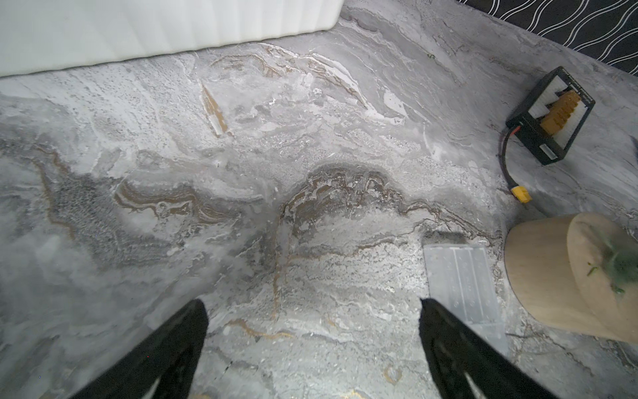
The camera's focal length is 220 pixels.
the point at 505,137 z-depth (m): 0.265
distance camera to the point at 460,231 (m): 0.219
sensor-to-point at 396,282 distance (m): 0.188
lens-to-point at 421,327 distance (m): 0.098
